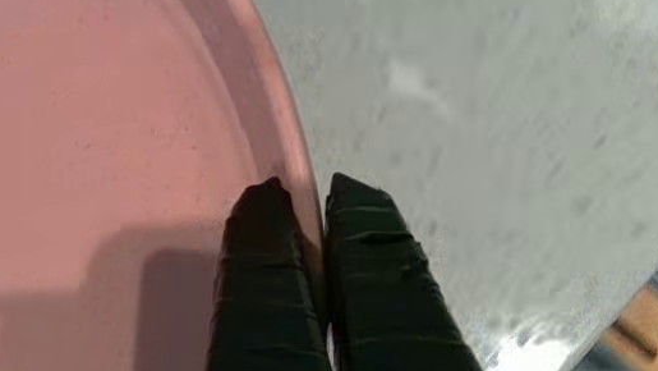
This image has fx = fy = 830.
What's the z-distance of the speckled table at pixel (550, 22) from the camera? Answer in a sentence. The range from the camera to the speckled table at pixel (550, 22) is 26.1 cm.
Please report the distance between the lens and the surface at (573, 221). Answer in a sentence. Looking through the camera, the surface at (573, 221) is about 24.6 cm away.
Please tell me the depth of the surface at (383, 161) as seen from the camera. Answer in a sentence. The camera sees the surface at (383, 161) at a depth of 25.0 cm.
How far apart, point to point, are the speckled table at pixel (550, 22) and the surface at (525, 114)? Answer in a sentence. As the crow flies, the speckled table at pixel (550, 22) to the surface at (525, 114) is 3.0 cm.
